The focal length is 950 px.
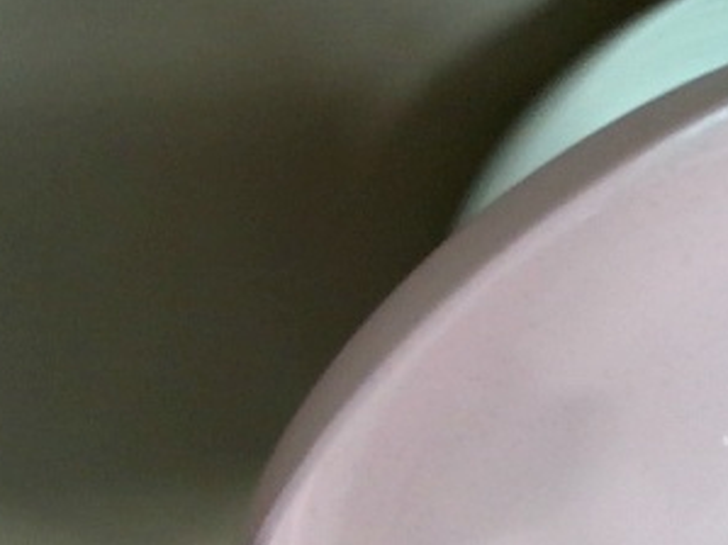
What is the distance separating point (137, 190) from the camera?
0.240m

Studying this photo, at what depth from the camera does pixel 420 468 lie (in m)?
0.154

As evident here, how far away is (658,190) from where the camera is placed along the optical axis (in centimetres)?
13.6

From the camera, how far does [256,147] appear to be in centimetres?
24.7

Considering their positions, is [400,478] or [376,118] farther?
[376,118]

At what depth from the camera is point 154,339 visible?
262mm

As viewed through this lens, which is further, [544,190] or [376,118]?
[376,118]

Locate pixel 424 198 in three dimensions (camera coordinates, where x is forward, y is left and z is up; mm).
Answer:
(273, -17, 21)

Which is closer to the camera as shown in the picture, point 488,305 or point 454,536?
point 488,305

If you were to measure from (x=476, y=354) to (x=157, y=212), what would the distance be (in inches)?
4.95

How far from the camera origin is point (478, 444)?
0.516ft

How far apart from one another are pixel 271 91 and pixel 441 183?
59 mm

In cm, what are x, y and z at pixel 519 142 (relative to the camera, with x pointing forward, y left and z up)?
(26.2, -4.1, 3.5)

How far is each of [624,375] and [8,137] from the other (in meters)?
0.150

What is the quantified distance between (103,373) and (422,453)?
136 millimetres

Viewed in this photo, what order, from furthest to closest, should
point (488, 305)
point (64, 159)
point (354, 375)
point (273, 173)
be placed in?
point (273, 173) → point (64, 159) → point (488, 305) → point (354, 375)

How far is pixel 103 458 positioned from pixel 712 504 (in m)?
0.170

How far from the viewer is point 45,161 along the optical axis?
227 millimetres

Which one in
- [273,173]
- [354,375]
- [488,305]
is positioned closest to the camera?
[354,375]

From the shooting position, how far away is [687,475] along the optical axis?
0.182m

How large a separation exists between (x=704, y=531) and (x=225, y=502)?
15.6 centimetres

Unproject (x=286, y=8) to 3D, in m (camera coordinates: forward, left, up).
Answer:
(0.233, 0.019, 0.064)

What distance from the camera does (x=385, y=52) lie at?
24.8 centimetres
